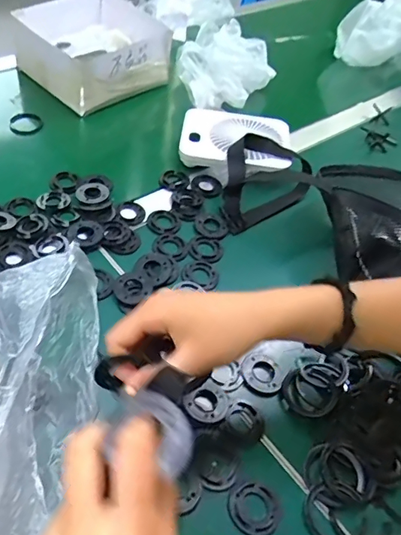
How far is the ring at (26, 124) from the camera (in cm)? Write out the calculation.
Endpoints: (9, 124), (43, 124)
Physical size: about 5.4 cm
Size in the image = 43 - 9 = 34 px
Focal length: about 450 px
Distance from the camera = focal length * physical size / size in the image = 450 * 5.4 / 34 = 71.5 cm
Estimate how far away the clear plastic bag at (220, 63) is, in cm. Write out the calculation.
Endpoints: (177, 72), (276, 72)
Physical size: about 18.0 cm
Size in the image = 276 - 177 = 99 px
Distance from the camera = focal length * physical size / size in the image = 450 * 18.0 / 99 = 81.8 cm
